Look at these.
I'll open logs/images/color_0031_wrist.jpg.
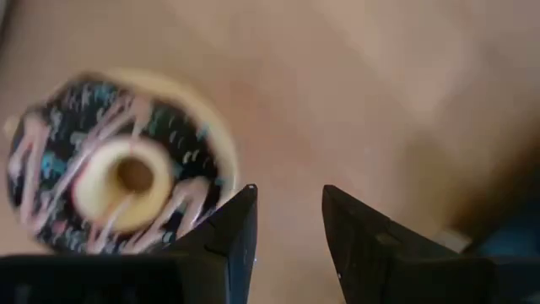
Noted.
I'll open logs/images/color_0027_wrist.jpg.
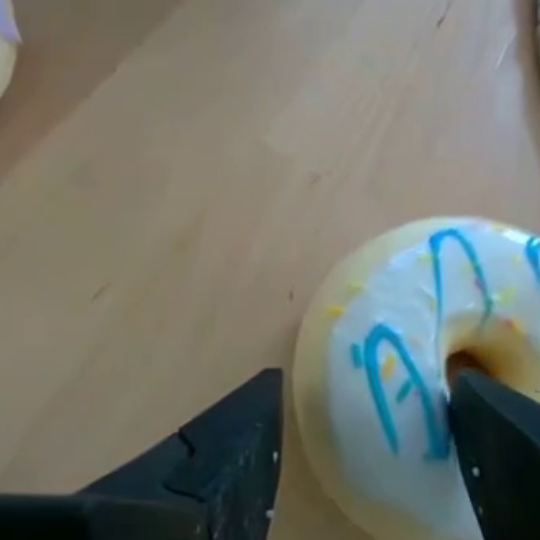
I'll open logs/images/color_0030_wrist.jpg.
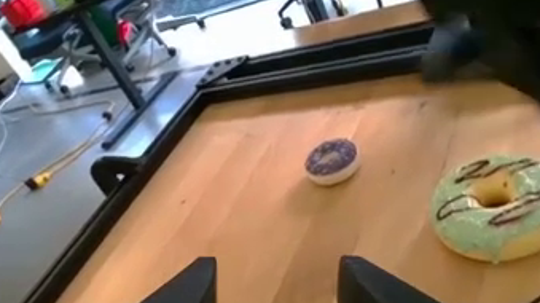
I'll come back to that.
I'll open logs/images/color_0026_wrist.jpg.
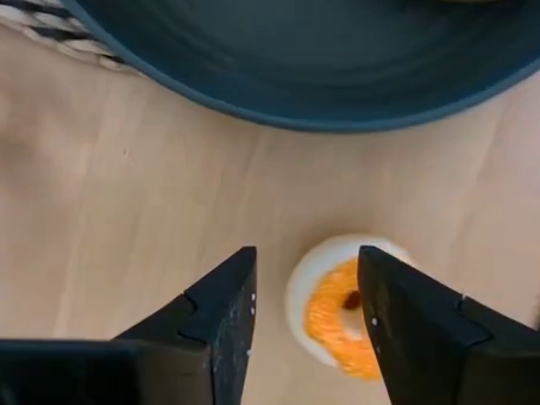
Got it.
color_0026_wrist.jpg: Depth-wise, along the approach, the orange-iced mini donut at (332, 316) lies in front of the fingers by 2.2 cm.
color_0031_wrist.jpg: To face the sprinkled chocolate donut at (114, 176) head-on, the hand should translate 6.8 cm left and 1.1 cm up.
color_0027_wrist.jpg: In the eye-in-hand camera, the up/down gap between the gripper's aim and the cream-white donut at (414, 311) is 1.4 cm up.
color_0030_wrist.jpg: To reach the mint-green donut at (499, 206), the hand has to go right.
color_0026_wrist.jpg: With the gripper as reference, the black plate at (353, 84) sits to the right.
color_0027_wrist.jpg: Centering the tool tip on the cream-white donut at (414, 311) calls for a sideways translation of 1.4 cm right.
